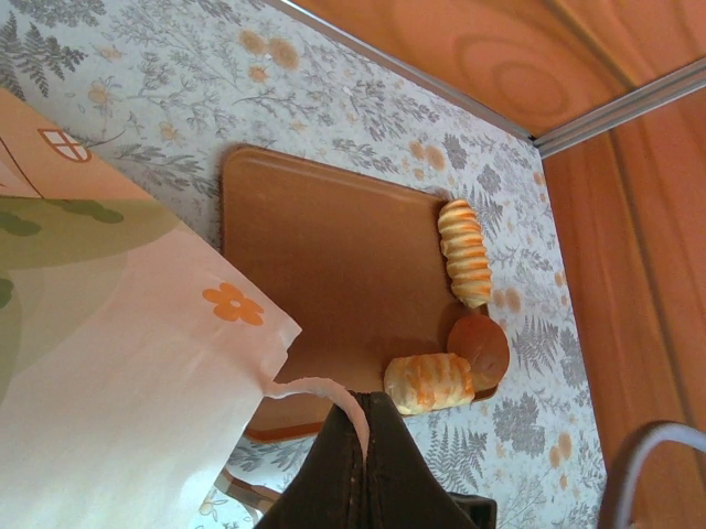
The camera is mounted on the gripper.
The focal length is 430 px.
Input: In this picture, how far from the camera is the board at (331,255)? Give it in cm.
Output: 46cm.
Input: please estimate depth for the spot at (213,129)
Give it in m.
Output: 0.41m.
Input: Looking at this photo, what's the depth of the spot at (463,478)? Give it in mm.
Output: 502mm.
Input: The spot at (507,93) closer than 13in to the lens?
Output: No.
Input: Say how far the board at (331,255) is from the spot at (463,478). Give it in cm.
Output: 31cm.
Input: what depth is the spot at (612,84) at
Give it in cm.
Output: 77cm.
